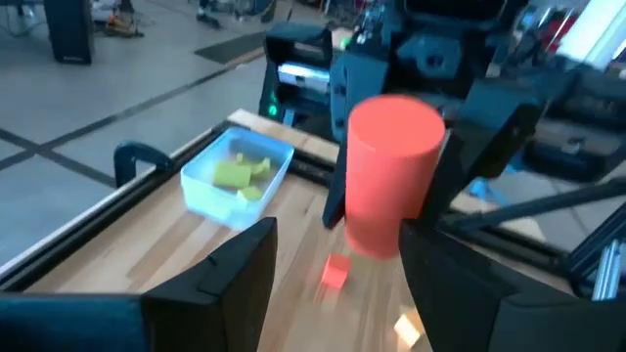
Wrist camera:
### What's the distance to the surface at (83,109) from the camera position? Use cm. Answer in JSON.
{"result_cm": 216.6}

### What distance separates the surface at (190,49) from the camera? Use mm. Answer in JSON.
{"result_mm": 3632}

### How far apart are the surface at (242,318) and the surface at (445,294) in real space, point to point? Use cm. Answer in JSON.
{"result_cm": 4.9}

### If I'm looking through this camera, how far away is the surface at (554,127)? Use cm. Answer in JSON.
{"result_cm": 16.3}

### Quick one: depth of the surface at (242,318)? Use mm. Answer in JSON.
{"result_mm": 69}

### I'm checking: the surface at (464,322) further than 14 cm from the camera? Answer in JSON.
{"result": false}

